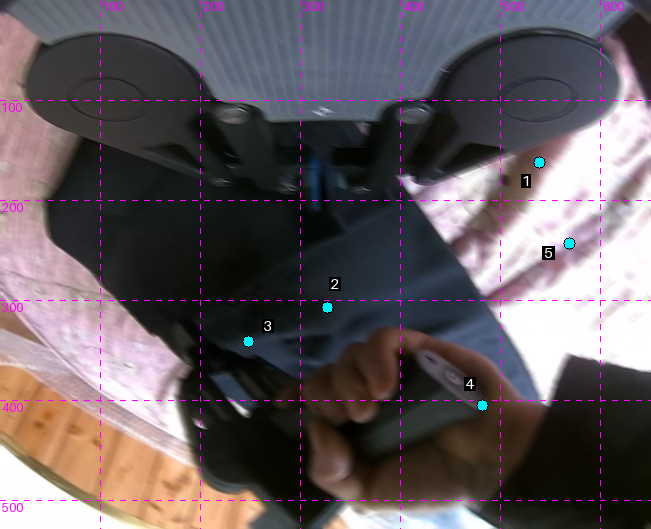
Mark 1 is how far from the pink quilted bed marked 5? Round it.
Roughly 8 centimetres

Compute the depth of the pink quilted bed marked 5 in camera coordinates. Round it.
Roughly 18 centimetres

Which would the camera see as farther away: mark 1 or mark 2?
Mark 2

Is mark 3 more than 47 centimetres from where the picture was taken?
No

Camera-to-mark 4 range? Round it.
Roughly 11 centimetres

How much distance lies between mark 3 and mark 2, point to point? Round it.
Roughly 9 centimetres

